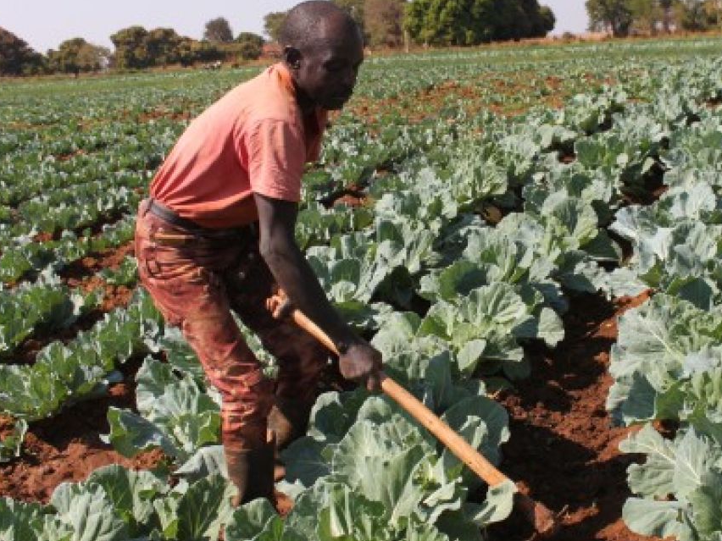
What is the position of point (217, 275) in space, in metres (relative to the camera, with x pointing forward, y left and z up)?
(3.05, 0.58, -0.02)

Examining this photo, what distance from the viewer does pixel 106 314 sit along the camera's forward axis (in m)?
5.09

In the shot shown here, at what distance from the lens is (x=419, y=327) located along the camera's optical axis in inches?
157

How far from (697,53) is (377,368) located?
3469 cm

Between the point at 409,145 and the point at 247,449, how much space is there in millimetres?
10364

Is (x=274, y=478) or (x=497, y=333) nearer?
(x=274, y=478)

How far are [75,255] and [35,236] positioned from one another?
70.8 inches

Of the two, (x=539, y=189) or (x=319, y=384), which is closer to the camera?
(x=319, y=384)

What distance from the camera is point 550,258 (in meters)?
4.79

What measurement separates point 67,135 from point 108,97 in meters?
13.8

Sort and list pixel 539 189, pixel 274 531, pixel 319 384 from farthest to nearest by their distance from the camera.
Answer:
pixel 539 189 > pixel 319 384 > pixel 274 531

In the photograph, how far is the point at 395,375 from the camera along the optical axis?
3.23m

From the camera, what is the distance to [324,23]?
7.68 ft

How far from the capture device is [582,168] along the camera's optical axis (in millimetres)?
7581

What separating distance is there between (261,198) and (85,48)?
280ft

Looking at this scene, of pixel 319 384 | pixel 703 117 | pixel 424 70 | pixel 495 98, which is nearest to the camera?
pixel 319 384

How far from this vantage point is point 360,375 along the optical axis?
2.64 meters

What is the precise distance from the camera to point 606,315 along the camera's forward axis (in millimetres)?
5070

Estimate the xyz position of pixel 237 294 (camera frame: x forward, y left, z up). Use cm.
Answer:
(316, 51, -10)

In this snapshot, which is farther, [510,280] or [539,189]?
[539,189]

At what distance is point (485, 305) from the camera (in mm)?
4042

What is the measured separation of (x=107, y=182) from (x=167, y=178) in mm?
9469

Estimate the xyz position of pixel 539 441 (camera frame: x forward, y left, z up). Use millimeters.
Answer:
(3671, -860, -825)
